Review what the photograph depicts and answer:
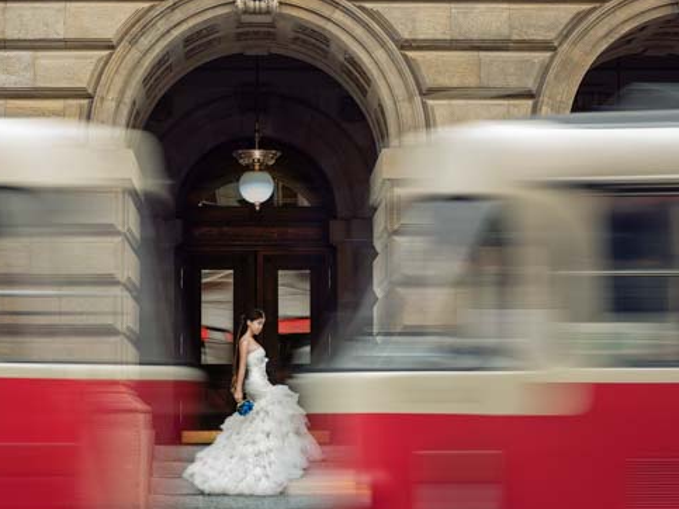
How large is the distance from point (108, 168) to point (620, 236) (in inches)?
114

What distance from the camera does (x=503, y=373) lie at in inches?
282

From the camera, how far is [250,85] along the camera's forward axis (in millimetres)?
18165

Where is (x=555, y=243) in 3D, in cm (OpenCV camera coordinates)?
(115, -6, 720)

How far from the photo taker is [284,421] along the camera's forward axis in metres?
13.6

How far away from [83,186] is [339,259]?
1101cm

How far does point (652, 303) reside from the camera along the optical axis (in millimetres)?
7125

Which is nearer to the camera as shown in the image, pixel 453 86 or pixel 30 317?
pixel 30 317

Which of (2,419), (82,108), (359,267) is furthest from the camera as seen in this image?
(359,267)

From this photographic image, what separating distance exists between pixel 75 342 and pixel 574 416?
2711 millimetres

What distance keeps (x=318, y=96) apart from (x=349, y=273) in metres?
2.46

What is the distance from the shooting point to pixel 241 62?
58.9 feet

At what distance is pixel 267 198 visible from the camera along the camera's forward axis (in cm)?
1820

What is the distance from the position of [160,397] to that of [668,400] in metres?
3.30

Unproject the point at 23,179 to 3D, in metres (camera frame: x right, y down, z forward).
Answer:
(-1.76, -0.42, 7.33)

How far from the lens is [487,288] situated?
7240 mm

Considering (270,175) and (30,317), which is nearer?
(30,317)

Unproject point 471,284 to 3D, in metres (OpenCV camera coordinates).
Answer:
(0.71, 0.16, 7.26)

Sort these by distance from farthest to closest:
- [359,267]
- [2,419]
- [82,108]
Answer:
[359,267] > [82,108] > [2,419]

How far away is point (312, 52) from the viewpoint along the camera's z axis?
1512 cm

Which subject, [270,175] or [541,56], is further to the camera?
[270,175]

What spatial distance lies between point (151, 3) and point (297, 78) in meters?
4.47

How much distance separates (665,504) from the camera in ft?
23.4
